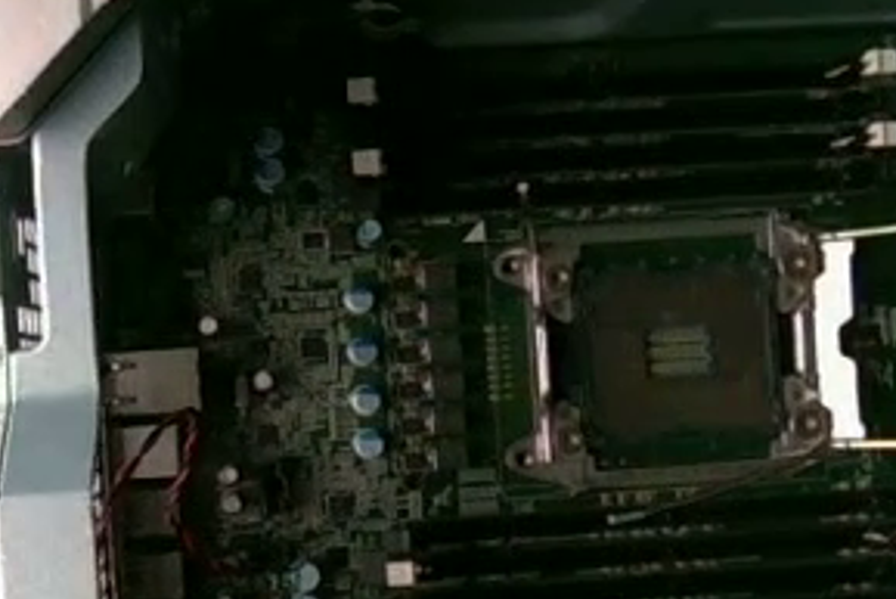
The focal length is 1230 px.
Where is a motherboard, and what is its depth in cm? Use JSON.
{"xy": [643, 495], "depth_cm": 35.9}
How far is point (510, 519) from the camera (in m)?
0.356
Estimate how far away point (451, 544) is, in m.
0.355
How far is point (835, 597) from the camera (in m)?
0.356
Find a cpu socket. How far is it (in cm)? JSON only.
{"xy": [671, 327], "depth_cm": 35.9}
